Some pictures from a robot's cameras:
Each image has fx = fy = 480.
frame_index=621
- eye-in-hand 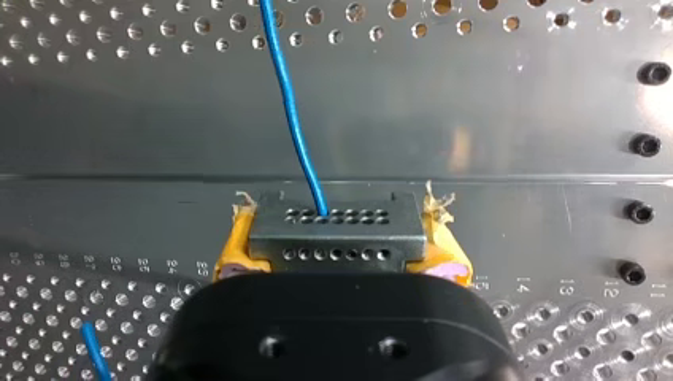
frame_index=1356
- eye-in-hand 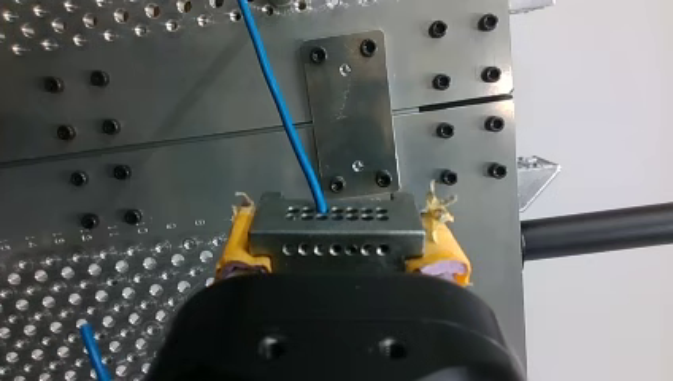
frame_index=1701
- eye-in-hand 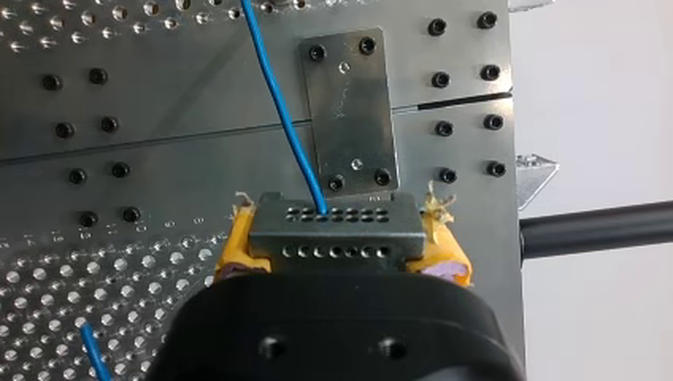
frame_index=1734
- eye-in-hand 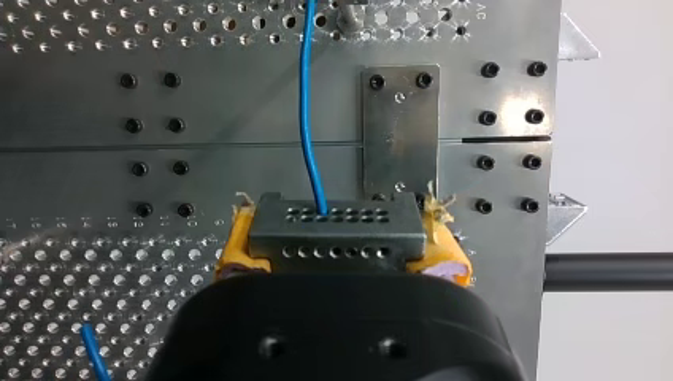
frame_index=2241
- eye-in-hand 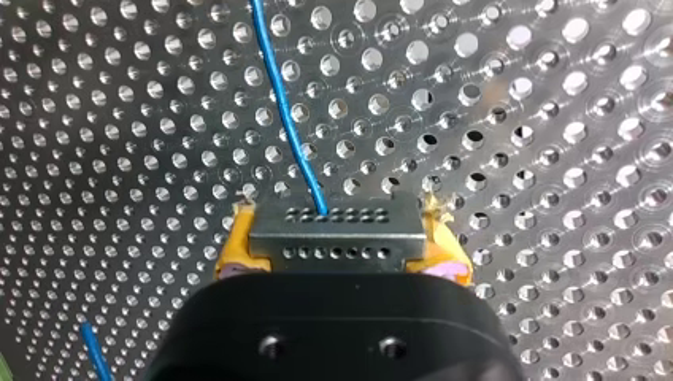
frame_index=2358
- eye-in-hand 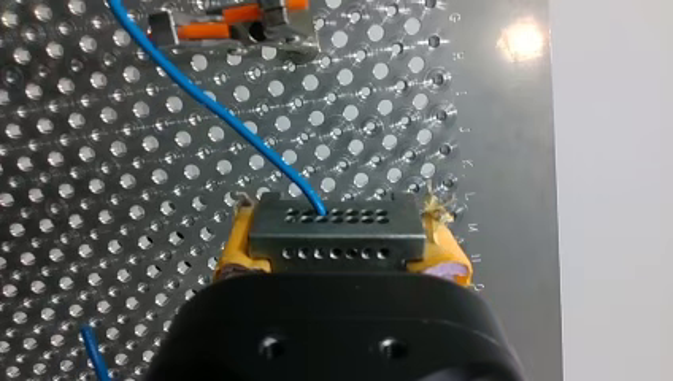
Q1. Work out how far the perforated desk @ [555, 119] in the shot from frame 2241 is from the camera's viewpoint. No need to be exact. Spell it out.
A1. Twenty centimetres

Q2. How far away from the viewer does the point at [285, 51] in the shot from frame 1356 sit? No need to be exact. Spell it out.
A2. Thirty centimetres

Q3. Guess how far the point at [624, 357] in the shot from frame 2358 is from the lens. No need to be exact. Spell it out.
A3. Thirty-three centimetres

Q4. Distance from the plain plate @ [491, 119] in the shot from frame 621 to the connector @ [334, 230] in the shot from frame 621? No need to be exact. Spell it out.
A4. Fourteen centimetres

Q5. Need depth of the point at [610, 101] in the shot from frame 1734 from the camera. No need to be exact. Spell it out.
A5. Thirty-six centimetres

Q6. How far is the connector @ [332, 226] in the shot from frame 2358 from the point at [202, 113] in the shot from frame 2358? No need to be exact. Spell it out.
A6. Nineteen centimetres

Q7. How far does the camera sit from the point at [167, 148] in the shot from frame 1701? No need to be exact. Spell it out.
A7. Thirty-one centimetres

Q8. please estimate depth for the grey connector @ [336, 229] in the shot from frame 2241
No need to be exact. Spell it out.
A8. Twelve centimetres

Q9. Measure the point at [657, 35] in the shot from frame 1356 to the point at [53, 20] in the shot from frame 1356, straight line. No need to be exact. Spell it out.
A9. Forty centimetres

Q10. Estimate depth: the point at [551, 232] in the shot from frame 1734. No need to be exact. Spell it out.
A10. Thirty-five centimetres

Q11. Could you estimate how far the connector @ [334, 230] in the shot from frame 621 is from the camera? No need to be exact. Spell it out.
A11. Twelve centimetres

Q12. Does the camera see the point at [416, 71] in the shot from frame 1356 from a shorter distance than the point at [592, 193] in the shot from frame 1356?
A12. Yes

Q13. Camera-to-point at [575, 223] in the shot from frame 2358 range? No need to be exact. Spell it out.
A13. Thirty centimetres

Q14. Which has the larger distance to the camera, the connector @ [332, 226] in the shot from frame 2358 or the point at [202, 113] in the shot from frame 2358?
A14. The point at [202, 113] in the shot from frame 2358

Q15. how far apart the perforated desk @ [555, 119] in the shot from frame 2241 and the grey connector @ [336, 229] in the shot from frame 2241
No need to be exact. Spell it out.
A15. Thirteen centimetres

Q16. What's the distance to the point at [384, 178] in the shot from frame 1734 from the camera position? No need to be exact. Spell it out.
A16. Thirty-three centimetres

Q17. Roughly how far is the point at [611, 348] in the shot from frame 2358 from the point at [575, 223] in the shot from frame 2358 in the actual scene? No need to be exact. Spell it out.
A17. Ten centimetres

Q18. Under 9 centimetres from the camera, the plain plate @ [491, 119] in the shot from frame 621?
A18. No

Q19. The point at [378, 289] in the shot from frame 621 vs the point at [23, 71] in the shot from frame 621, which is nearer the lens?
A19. The point at [378, 289] in the shot from frame 621

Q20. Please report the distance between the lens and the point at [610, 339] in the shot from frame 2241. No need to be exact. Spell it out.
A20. Twenty-three centimetres

